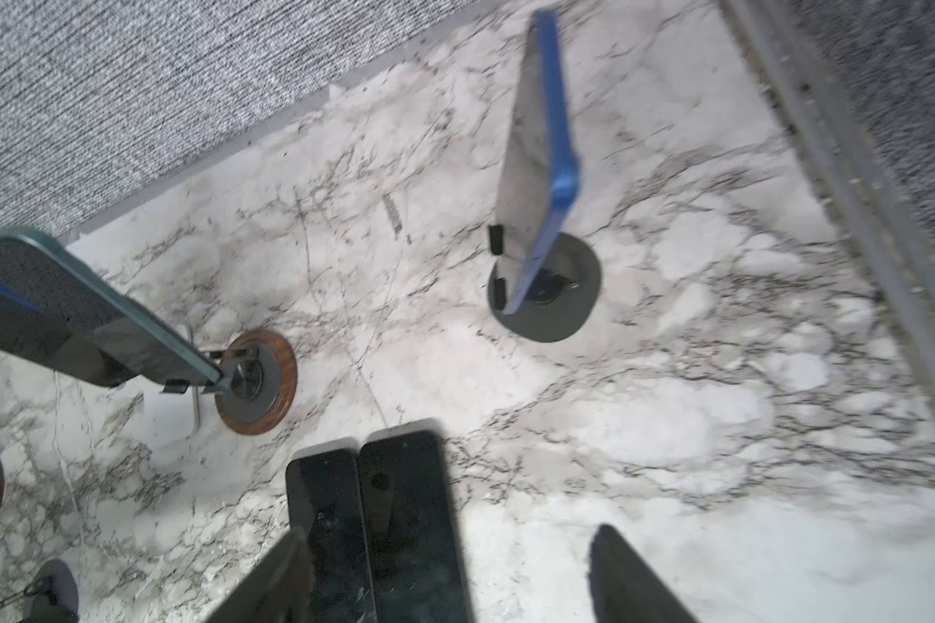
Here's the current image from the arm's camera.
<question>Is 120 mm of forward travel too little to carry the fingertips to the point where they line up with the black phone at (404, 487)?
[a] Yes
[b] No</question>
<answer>[a] Yes</answer>
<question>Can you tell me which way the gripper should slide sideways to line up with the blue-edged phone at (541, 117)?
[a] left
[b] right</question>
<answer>[b] right</answer>
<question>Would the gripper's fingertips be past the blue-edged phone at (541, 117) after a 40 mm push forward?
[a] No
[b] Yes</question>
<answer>[a] No</answer>
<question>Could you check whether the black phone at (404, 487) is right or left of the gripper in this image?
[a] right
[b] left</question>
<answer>[b] left</answer>
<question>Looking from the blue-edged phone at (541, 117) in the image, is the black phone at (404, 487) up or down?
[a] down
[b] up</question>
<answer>[a] down</answer>
